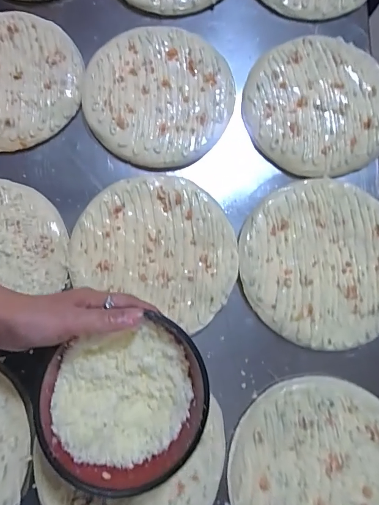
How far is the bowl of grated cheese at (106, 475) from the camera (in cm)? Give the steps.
Opposite edges: (145, 311), (145, 492)
Actual span: about 16.1 cm
Span in the image = 492 - 311 = 181 px
Focal length: about 370 px
Depth = focal length * actual span / span in the image = 370 * 16.1 / 181 = 32.9 cm
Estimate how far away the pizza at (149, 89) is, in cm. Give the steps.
Opposite edges: (81, 97), (235, 97)
Actual span: about 20.7 cm
Span in the image = 235 - 81 = 154 px
Depth = focal length * actual span / span in the image = 370 * 20.7 / 154 = 49.7 cm
